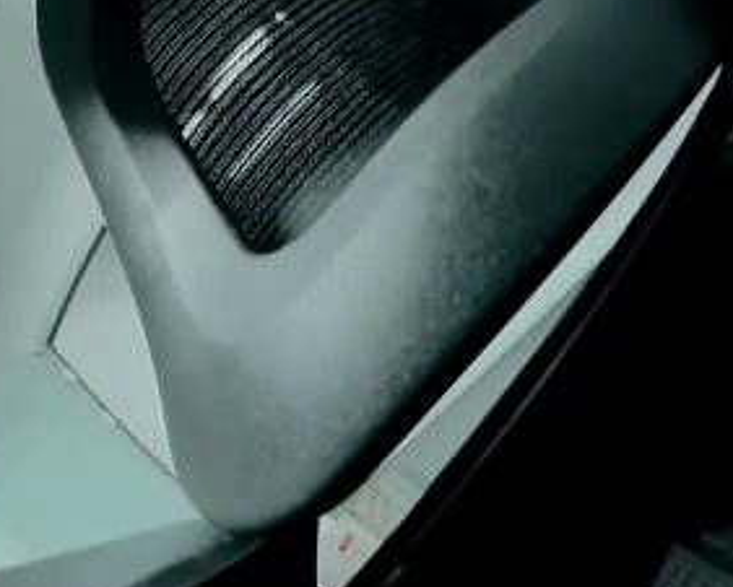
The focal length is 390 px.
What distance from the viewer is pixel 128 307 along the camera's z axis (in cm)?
213.2

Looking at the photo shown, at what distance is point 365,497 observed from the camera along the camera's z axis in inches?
52.35

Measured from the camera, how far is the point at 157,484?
84.40 inches

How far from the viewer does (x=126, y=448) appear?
2182 mm

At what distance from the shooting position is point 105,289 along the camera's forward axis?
213.2cm

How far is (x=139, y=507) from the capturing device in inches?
77.52

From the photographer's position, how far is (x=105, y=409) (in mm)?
2273
